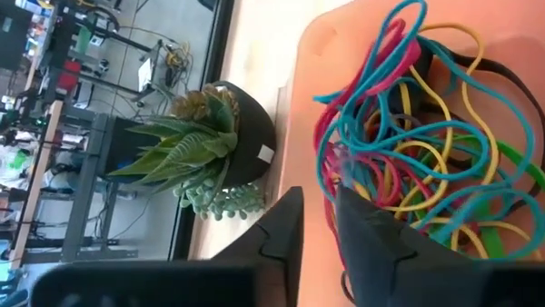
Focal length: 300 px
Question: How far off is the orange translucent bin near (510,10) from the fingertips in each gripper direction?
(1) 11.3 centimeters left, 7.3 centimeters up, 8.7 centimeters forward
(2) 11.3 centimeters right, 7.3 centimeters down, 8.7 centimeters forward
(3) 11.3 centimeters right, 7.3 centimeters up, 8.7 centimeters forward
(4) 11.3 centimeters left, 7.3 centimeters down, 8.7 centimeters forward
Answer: 3

